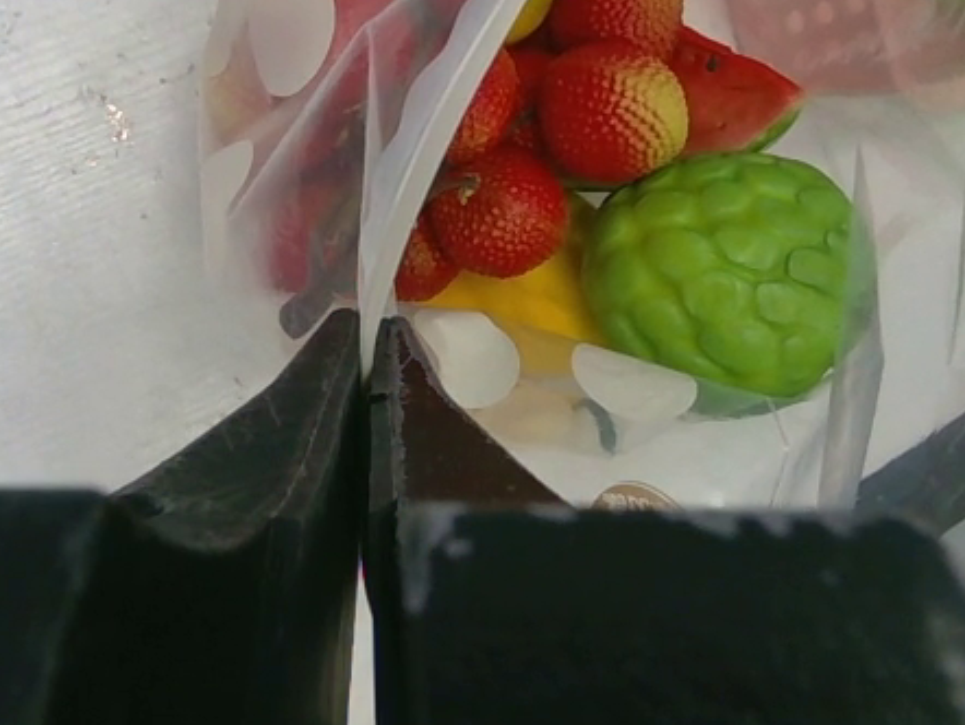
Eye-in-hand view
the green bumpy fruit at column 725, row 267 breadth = 71 mm.
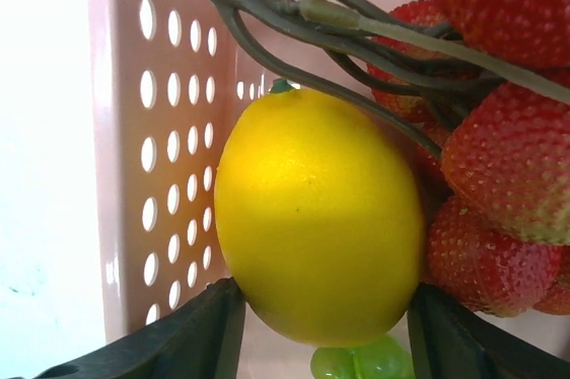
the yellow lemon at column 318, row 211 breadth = 59 mm.
